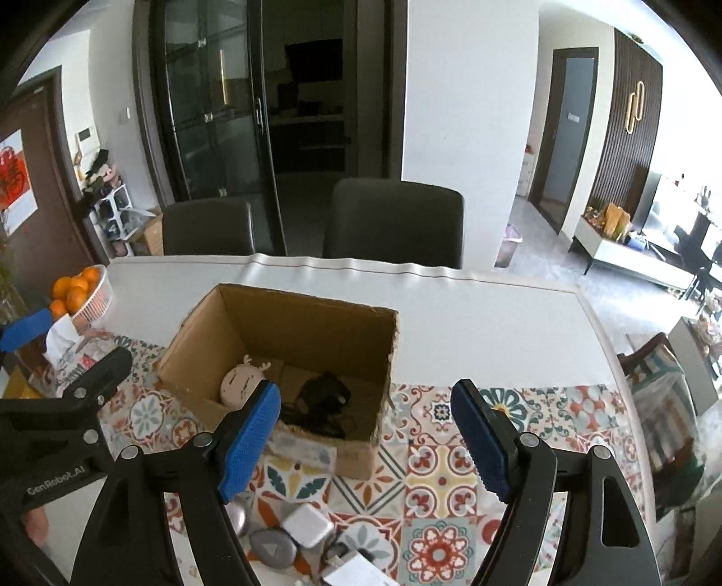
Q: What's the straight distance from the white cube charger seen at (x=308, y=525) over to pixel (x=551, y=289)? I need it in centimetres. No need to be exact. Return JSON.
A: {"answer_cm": 67}
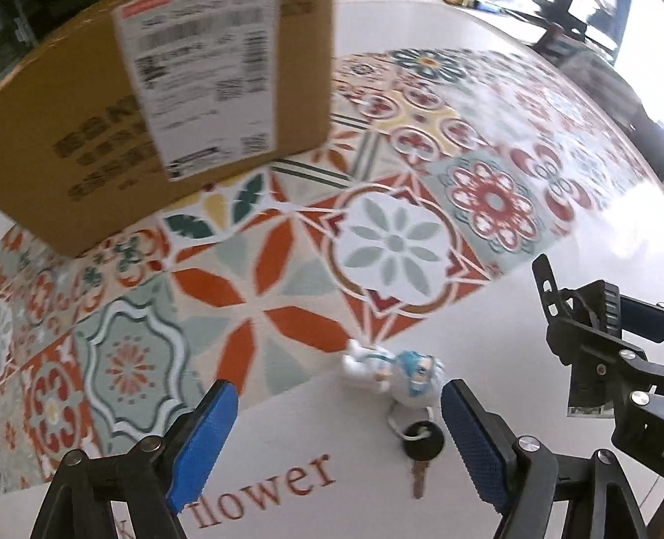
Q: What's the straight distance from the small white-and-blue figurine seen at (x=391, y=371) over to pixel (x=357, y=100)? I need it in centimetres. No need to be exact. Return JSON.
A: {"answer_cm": 24}
